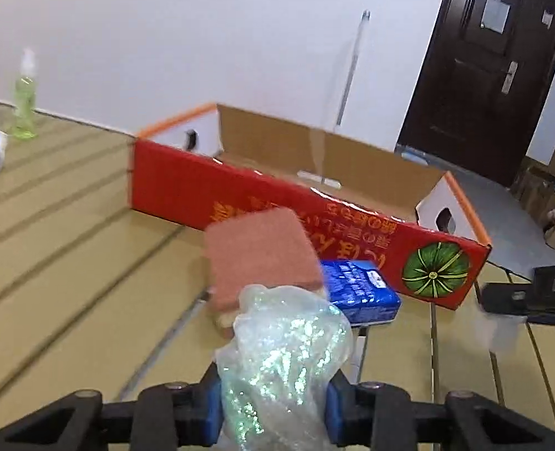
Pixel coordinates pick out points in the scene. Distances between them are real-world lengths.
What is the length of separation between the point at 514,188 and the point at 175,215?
3.640m

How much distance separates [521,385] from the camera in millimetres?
275

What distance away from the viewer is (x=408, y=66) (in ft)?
4.478

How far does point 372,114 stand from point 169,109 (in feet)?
2.826

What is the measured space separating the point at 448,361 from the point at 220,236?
197 millimetres

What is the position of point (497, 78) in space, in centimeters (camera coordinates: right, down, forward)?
(190.2, -132.5, 309.5)

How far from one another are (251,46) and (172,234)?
53.54 inches

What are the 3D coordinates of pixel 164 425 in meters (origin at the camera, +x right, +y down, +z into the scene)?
(-0.024, 0.042, 0.079)

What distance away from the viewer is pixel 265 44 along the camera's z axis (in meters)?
1.493

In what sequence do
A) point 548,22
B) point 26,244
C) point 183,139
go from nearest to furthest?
point 26,244 < point 183,139 < point 548,22

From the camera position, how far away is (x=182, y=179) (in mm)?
353

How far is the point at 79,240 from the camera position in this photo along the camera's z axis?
0.312 m

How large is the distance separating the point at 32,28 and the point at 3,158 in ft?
6.521

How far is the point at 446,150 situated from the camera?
3498 millimetres

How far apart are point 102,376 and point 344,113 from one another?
1.436 metres

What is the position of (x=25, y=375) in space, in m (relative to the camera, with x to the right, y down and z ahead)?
(-0.139, 0.079, 0.185)

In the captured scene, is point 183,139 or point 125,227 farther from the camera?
point 183,139

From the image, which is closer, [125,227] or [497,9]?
[125,227]

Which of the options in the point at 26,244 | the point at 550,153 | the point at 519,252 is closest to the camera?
the point at 26,244

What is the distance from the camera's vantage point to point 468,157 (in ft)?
11.277

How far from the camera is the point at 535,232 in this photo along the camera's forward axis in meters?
2.510

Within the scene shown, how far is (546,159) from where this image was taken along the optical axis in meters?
3.159
